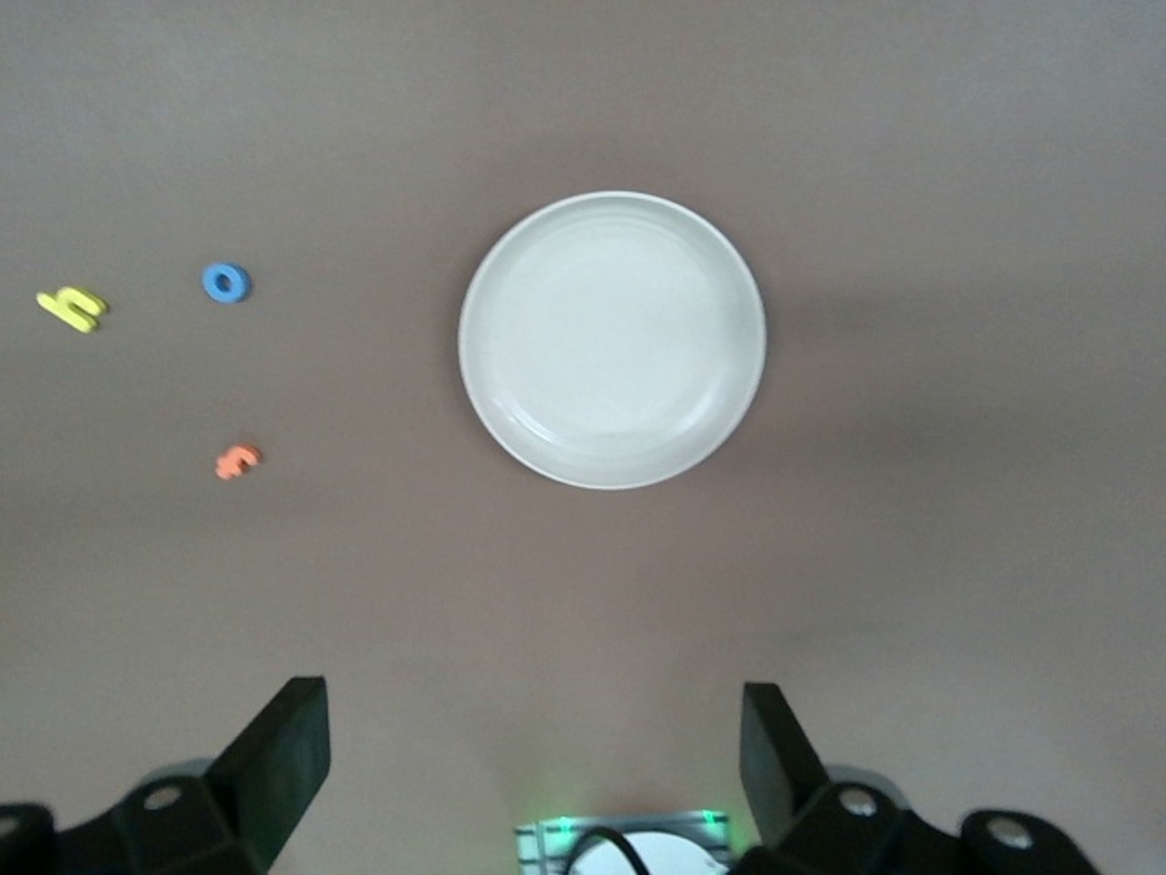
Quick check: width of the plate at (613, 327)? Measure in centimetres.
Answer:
That'd be about 19.7 centimetres.
